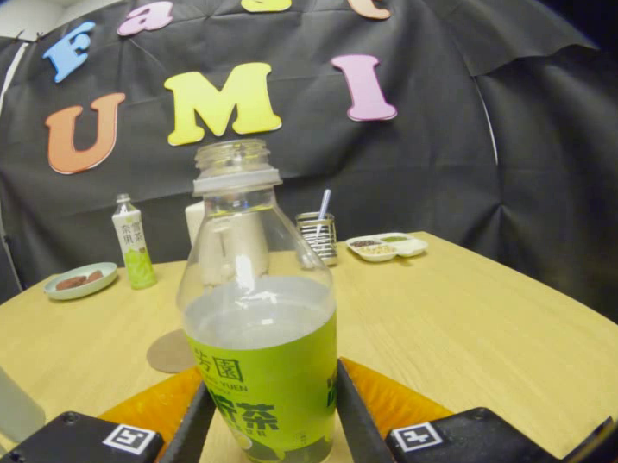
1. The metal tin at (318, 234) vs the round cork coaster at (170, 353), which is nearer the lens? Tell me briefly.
The round cork coaster, it seems.
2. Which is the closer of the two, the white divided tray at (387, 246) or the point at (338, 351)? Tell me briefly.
The point at (338, 351), it seems.
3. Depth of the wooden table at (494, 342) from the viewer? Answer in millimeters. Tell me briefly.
Estimated at 233 mm.
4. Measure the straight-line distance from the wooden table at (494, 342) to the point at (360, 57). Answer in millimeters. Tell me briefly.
That's roughly 973 mm.
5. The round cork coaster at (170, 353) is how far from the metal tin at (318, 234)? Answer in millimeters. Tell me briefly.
That's roughly 378 mm.
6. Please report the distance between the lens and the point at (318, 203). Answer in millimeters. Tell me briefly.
Roughly 822 mm from the viewpoint.
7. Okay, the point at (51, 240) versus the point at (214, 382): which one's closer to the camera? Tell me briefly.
I'd say the point at (214, 382).
